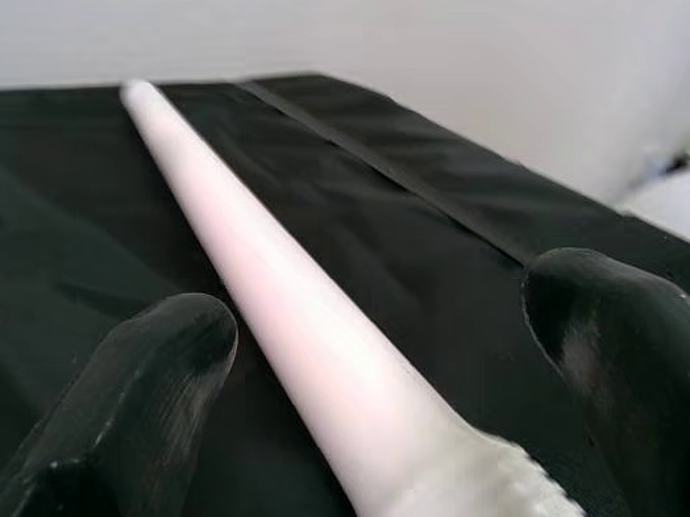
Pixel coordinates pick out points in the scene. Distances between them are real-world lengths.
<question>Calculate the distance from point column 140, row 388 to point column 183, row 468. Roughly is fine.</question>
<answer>Approximately 2 cm.</answer>
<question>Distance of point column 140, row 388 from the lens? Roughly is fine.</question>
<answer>Approximately 6 cm.</answer>
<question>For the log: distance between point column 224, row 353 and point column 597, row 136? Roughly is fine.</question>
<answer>Approximately 96 cm.</answer>
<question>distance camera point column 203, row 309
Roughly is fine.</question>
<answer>Approximately 9 cm.</answer>
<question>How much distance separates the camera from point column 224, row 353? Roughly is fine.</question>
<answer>Approximately 9 cm.</answer>
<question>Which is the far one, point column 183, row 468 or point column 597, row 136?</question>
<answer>Point column 597, row 136.</answer>
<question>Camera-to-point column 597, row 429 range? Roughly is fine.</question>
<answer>Approximately 8 cm.</answer>
